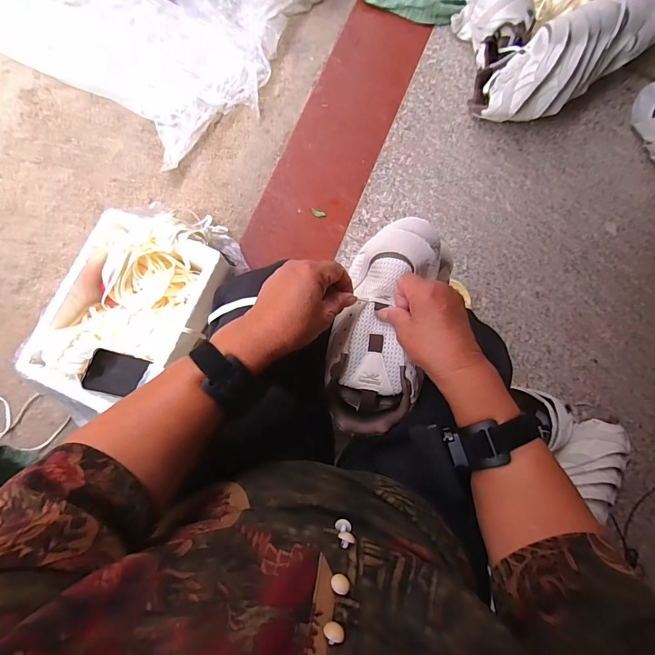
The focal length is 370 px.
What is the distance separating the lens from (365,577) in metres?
0.216

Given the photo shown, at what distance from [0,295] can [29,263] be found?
0.093 metres

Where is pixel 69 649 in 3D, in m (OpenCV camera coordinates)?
(-0.109, 0.136, 0.151)

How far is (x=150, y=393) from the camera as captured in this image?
11.24 inches

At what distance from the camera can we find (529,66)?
0.876 m

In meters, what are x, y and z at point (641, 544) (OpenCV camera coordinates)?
(0.687, 0.478, 0.824)

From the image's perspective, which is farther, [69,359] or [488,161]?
[488,161]

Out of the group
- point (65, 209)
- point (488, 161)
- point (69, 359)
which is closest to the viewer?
point (69, 359)

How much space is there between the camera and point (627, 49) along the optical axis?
3.101 ft

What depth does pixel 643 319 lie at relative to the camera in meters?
0.960

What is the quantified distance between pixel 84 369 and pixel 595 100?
141.3 centimetres

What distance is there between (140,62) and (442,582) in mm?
1200

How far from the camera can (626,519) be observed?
834mm

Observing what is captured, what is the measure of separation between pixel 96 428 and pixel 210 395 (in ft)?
0.273

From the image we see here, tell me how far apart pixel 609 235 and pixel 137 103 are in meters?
1.227

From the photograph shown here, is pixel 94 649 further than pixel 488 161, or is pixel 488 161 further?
pixel 488 161

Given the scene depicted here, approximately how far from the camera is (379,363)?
1.295 feet

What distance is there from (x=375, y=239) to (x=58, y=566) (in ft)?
1.242

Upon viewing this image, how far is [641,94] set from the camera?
1.081 meters

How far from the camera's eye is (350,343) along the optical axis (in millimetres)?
397

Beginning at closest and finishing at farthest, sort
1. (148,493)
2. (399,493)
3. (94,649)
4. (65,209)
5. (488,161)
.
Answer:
(94,649), (148,493), (399,493), (65,209), (488,161)

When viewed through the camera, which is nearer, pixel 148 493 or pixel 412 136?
pixel 148 493

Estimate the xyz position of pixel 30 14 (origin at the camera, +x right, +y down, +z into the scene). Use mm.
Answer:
(-735, -770, 926)
